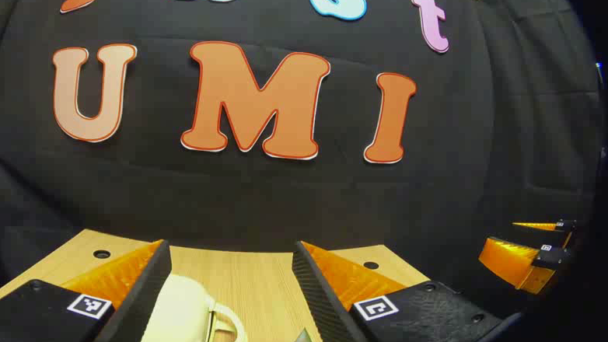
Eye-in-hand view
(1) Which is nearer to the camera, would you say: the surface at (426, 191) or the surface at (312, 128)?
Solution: the surface at (312, 128)
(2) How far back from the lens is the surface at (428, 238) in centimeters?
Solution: 81.1 centimeters
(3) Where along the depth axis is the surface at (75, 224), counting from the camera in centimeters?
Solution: 54.6 centimeters
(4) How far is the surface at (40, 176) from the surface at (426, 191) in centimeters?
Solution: 126.2 centimeters
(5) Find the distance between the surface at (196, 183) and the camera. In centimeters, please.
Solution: 61.8 centimeters
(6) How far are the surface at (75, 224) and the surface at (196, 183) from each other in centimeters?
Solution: 48.7 centimeters
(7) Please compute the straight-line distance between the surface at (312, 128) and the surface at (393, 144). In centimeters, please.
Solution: 24.8 centimeters
